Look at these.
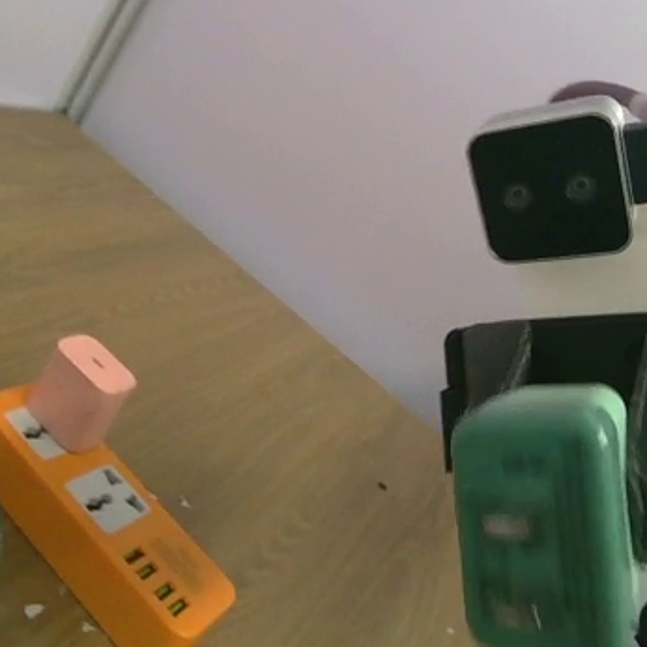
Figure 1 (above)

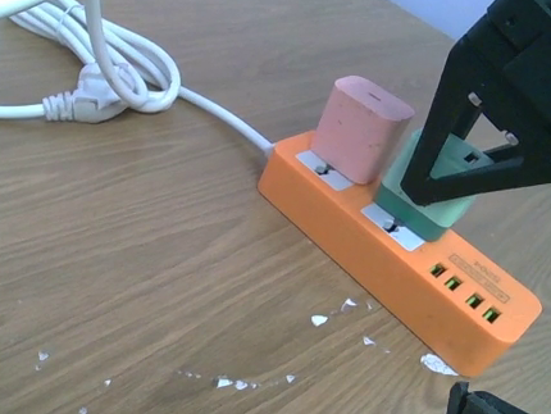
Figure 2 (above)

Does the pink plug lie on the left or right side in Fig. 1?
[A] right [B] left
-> [B] left
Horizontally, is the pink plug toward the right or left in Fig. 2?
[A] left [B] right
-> [B] right
